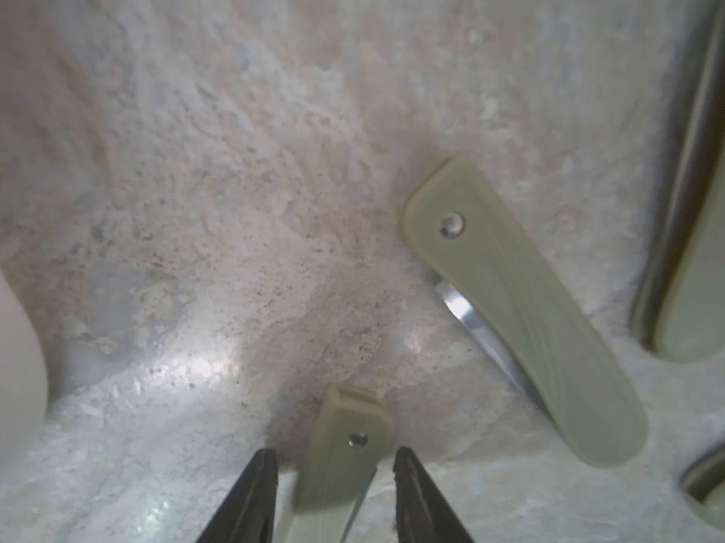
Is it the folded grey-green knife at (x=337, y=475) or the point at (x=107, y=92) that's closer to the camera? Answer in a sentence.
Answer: In this photo, of the folded grey-green knife at (x=337, y=475) and the point at (x=107, y=92), the one closer to the camera is the point at (x=107, y=92).
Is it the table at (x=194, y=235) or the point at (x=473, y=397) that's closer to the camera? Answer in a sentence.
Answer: In this photo, of the table at (x=194, y=235) and the point at (x=473, y=397), the one closer to the camera is the table at (x=194, y=235).
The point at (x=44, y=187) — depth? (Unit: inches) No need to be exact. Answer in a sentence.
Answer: The point at (x=44, y=187) appears at a camera distance of 3 inches.
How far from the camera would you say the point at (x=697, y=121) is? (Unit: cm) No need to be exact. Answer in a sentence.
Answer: The distance between the lens and the point at (x=697, y=121) is 8 centimeters.
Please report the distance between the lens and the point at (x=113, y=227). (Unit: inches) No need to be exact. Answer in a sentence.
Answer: The point at (x=113, y=227) appears at a camera distance of 3 inches.
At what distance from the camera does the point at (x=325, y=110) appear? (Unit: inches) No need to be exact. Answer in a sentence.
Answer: The point at (x=325, y=110) has a depth from the camera of 3 inches.
